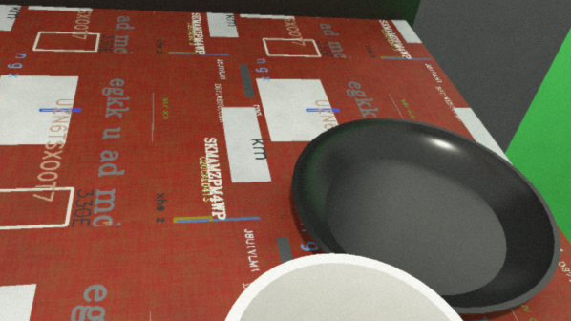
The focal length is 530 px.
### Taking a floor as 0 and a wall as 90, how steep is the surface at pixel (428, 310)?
90°.

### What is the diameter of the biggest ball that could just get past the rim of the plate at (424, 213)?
18.6 cm.

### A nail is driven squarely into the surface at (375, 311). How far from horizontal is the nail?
1°.

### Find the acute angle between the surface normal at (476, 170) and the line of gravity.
38°.

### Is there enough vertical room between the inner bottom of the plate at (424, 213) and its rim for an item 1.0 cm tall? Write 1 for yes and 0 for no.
1

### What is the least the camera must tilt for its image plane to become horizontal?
50°.

